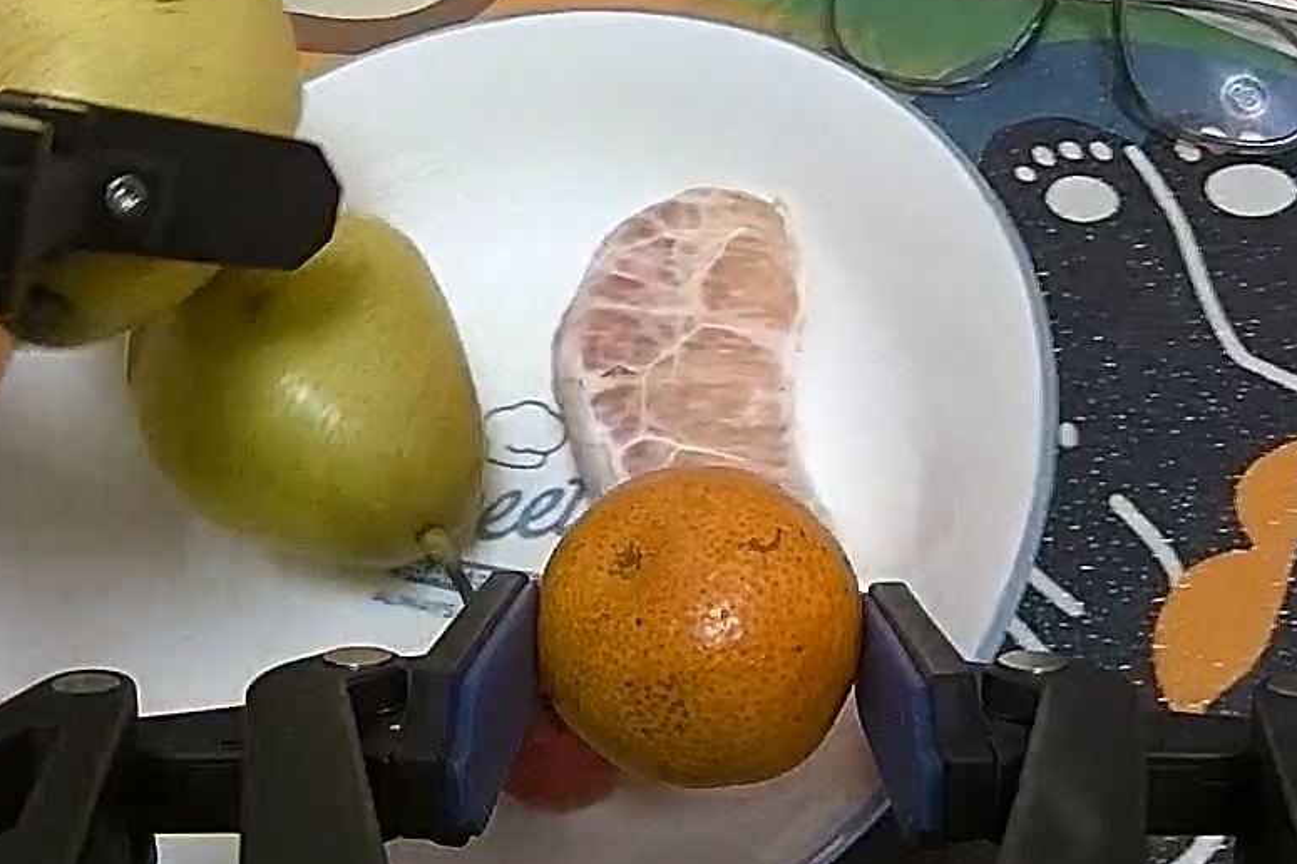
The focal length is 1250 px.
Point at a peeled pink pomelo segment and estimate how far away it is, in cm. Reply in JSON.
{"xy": [680, 327], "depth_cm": 22.8}
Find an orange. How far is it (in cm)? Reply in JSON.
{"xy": [700, 606], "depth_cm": 12.8}
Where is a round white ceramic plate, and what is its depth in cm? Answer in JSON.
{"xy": [512, 138], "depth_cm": 26.9}
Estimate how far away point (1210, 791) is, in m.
0.083
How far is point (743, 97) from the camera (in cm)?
25.1
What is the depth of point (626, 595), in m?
0.131
